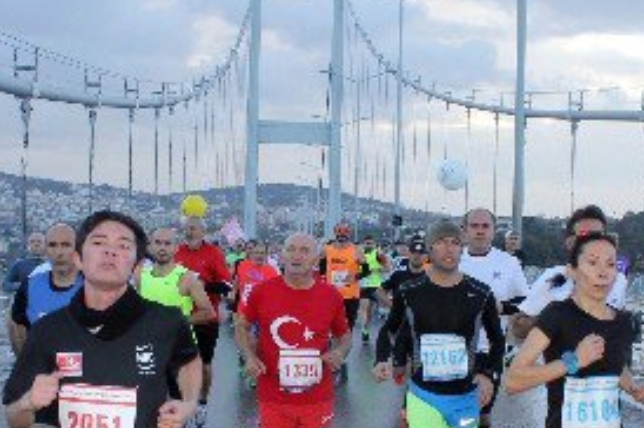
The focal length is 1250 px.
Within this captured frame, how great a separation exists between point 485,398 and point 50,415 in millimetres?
2411

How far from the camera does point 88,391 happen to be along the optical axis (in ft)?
13.7

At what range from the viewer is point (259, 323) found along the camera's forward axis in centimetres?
754

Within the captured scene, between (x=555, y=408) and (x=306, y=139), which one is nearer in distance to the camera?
(x=555, y=408)

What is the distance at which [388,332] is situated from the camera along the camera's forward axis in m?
7.42

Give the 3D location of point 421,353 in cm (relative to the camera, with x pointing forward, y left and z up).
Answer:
(685, -55, -77)

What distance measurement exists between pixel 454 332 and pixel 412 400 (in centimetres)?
45

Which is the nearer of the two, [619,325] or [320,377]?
[619,325]

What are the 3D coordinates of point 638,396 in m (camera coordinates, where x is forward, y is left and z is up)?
(5.22, -1.33, -0.77)

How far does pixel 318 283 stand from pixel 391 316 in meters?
0.59

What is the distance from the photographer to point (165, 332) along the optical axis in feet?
14.2

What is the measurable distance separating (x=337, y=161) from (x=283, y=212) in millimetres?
10765

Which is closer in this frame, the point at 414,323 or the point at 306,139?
the point at 414,323

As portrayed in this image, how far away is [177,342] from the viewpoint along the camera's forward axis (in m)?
4.40

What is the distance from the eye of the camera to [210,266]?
12.3 m

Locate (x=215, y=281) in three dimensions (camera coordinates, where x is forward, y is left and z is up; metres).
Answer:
(12.35, 1.06, -0.67)

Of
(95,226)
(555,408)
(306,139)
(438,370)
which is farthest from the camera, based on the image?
(306,139)

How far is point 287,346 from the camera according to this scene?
739 cm

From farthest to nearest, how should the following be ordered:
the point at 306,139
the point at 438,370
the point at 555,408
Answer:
1. the point at 306,139
2. the point at 438,370
3. the point at 555,408

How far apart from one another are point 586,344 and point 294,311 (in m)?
2.76

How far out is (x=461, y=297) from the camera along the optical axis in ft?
22.6

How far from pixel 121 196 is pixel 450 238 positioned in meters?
52.3

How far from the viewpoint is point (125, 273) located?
13.9 ft
